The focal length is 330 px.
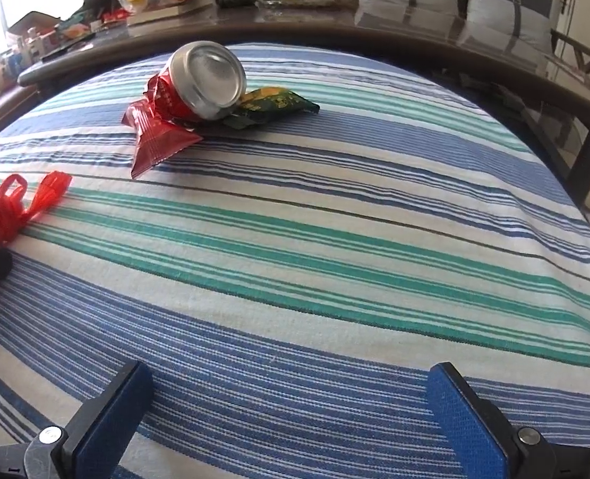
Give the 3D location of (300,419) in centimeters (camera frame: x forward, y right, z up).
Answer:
(9.1, 0.2, -5.6)

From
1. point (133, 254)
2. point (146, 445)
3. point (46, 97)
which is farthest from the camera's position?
point (46, 97)

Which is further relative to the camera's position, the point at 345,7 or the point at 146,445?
the point at 345,7

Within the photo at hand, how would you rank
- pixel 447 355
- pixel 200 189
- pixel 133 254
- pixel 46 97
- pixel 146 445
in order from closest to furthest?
pixel 146 445, pixel 447 355, pixel 133 254, pixel 200 189, pixel 46 97

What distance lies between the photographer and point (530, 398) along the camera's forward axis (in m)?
0.09

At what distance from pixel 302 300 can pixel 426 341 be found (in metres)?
0.05

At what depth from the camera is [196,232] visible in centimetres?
14.7

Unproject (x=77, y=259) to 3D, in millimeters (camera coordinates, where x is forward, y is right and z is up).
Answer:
(135, -106, -7)

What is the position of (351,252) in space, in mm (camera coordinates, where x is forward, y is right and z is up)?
(139, 24, -5)

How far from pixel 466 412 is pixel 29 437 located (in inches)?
5.89

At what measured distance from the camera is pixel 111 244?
14.2 cm

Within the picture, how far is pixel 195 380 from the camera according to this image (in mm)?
99

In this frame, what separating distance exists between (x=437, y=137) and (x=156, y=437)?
0.801 ft

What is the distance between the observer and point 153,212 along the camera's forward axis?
156 millimetres

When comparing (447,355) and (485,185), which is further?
(485,185)

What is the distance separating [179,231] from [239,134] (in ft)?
0.30

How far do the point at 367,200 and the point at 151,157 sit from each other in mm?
114

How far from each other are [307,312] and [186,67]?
0.510 ft

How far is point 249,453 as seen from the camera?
0.272 ft

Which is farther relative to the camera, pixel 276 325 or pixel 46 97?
pixel 46 97

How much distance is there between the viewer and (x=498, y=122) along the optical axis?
0.25 meters

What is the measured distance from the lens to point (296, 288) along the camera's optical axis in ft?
0.41

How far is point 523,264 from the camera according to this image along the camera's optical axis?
136 mm
